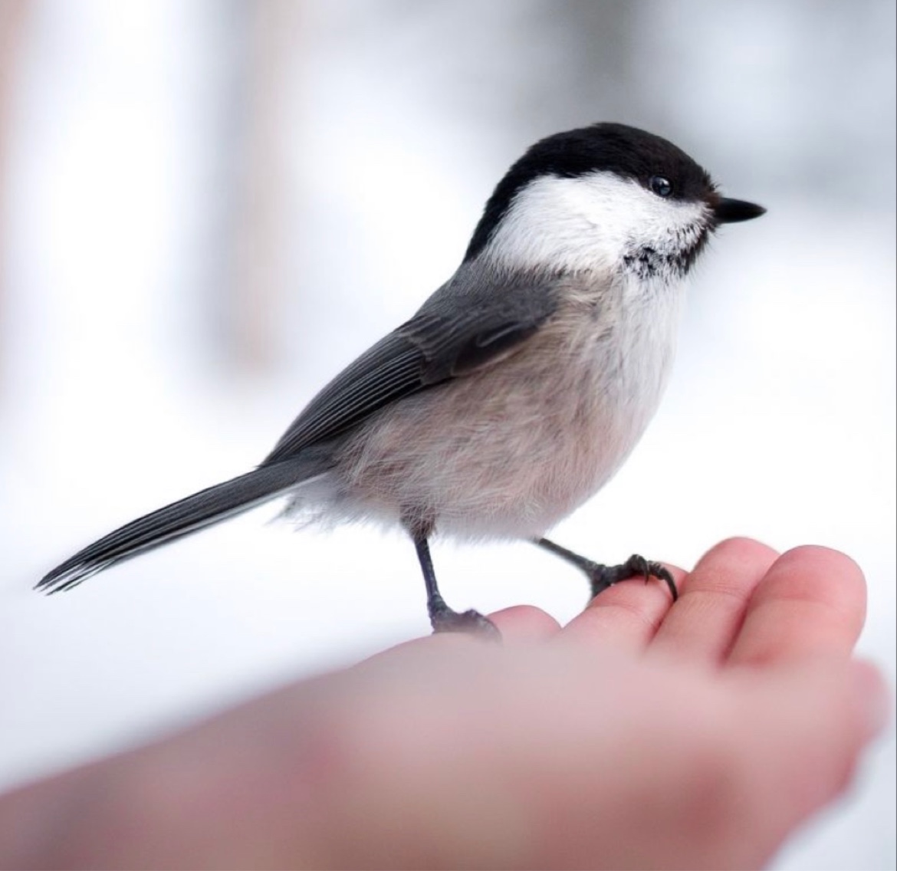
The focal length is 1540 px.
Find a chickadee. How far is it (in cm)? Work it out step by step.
Position in the image: (495, 371)
Endpoints: (37, 586), (716, 188)
Size in the image = √((716 - 37)² + (586 - 188)²) = 787 px
Actual size ≈ 11.2 cm
Distance from the camera = focal length × actual size / size in the image = 1540 × 11.2 / 787 = 21.9 cm
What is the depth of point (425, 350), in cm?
22.0
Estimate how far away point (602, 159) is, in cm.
22.2
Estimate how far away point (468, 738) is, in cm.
16.6
